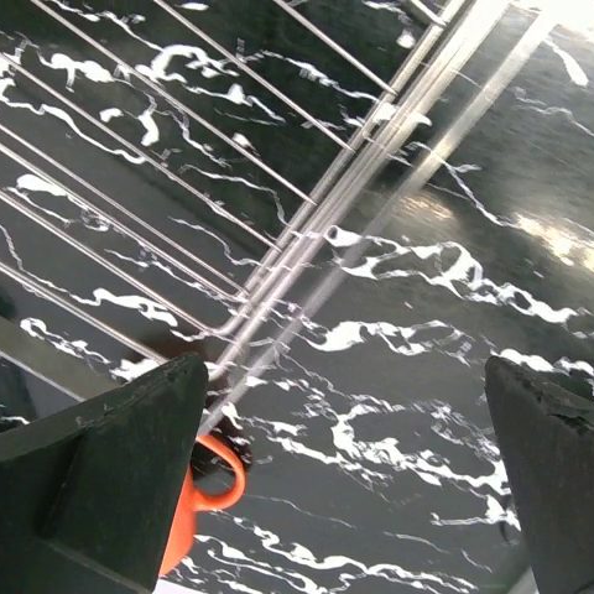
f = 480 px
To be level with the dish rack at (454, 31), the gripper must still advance 0.140m.
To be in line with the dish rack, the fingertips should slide 0.045m to the right.
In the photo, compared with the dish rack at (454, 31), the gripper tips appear lower.
